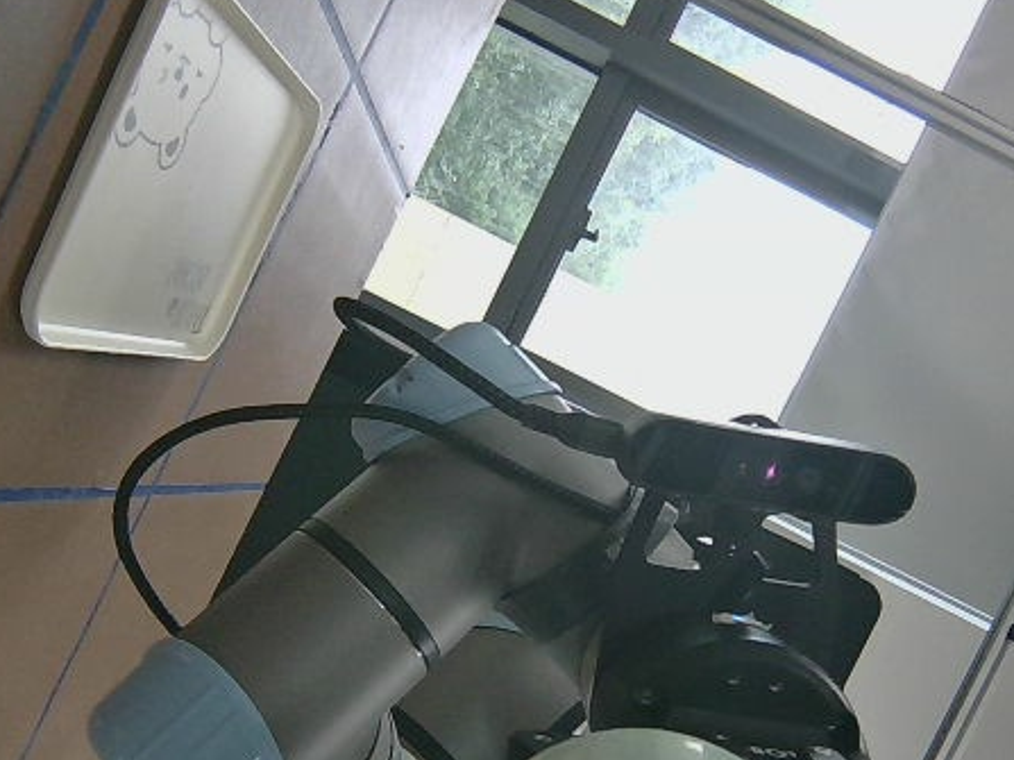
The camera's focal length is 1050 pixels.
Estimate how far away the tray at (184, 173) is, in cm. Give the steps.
Real size ≈ 22.3 cm
Opposite edges: (107, 350), (253, 20)
Apparent size = √((253 − 107)² + (350 − 20)²) = 361 px
Distance = focal length × real size / apparent size = 1050 × 22.3 / 361 = 64.9 cm
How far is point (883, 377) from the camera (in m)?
2.432
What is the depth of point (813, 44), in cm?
126.5
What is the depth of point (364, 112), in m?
0.968
